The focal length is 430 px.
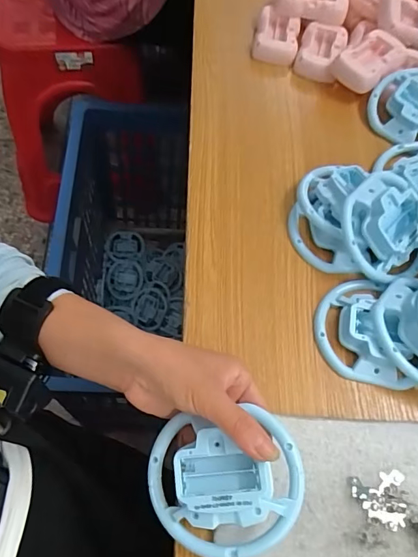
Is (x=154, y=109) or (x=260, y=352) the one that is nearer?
(x=260, y=352)

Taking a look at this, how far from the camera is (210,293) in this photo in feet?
1.30

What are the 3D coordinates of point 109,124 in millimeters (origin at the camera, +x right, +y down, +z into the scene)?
(-220, -320, 973)

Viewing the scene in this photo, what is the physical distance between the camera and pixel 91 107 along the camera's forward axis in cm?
91.6

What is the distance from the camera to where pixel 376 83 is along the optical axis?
53.5 centimetres

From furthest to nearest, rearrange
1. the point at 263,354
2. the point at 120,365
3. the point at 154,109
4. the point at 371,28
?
the point at 154,109 > the point at 371,28 > the point at 263,354 > the point at 120,365

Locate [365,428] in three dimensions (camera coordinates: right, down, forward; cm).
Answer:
(12.2, 12.2, 34.1)

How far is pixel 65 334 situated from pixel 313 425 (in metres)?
0.20

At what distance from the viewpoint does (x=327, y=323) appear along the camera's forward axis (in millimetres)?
396

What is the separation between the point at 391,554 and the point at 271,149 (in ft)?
1.28

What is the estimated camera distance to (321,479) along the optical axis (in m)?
0.32

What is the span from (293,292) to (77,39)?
0.83 meters

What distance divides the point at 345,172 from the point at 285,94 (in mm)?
150

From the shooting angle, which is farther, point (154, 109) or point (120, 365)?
point (154, 109)

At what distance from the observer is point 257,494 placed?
264 millimetres

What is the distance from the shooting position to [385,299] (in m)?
0.38

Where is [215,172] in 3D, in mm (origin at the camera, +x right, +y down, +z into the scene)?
(4, -104, 470)

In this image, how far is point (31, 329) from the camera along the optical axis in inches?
11.97

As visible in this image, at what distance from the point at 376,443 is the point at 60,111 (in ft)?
4.45

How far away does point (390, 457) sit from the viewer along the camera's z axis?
1.091ft

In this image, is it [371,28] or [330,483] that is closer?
[330,483]

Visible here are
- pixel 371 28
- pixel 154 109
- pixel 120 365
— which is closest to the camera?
pixel 120 365

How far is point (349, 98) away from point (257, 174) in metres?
0.17
